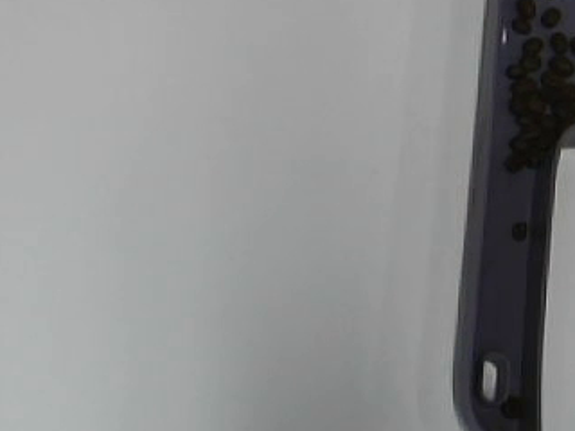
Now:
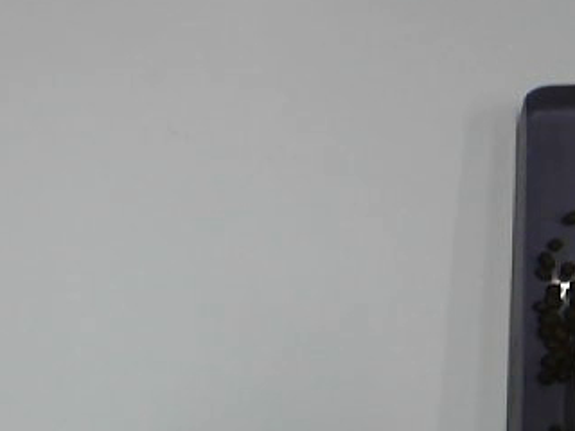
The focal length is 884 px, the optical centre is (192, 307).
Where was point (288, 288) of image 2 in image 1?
[218, 69]
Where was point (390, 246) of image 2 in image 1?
[340, 0]
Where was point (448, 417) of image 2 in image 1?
[402, 223]
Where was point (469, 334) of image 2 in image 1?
[431, 115]
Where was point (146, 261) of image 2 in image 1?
[43, 45]
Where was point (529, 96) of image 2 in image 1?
out of view
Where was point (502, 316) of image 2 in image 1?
[469, 87]
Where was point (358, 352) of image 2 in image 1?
[302, 150]
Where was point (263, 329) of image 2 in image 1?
[190, 128]
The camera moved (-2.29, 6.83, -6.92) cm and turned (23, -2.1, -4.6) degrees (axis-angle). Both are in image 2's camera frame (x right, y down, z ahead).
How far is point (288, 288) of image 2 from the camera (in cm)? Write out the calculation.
In image 1: (218, 69)
Lens distortion: small
Without the rotation = (218, 69) rotated by (-23, 2.1, 4.6) degrees = (254, 434)
Disparity in y = 434 − 288 = 146 px
Pixels from centre = 434 − 307 = 127 px
Depth = (focal length × move down − pixels from centre × move ahead) ÷ disparity = (884 × 6.83 − 127 × (-6.92)) ÷ 146 = (6037.72 − (-878.84)) ÷ 146 = 6916.56 ÷ 146 = 47.4 cm
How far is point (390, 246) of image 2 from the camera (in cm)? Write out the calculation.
In image 1: (340, 0)
Lens distortion: small
Without the rotation = (340, 0) rotated by (-23, 2.1, 4.6) degrees = (375, 379)
Disparity in y = 379 − 246 = 133 px
Pixels from centre = 379 − 307 = 72 px
Depth = (focal length × move down − pixels from centre × move ahead) ÷ disparity = (884 × 6.83 − 72 × (-6.92)) ÷ 133 = (6037.72 − (-498.24)) ÷ 133 = 6535.96 ÷ 133 = 49.1 cm
